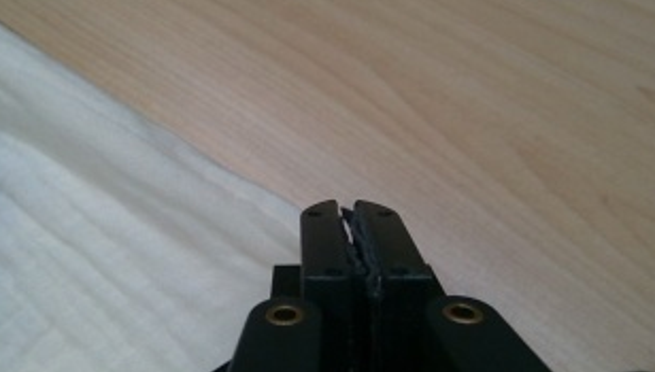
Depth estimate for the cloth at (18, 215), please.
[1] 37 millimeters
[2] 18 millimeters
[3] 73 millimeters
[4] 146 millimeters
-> 4
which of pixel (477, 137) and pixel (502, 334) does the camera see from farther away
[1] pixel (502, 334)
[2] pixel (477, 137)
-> 2
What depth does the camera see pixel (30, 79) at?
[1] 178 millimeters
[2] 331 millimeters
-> 1
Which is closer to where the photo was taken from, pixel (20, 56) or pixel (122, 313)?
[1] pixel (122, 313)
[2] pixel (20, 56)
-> 1
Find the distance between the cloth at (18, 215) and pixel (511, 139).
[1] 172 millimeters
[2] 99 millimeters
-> 1
